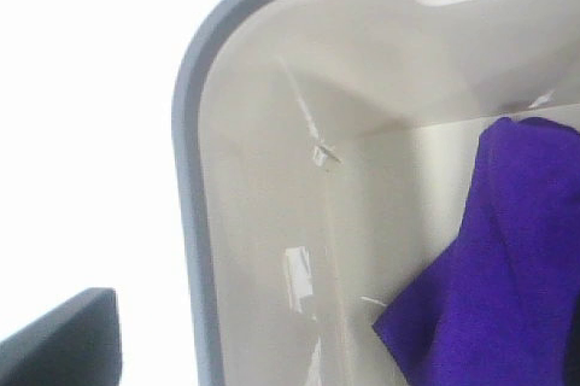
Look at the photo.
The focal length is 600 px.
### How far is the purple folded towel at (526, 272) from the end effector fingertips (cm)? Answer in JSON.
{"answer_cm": 23.0}

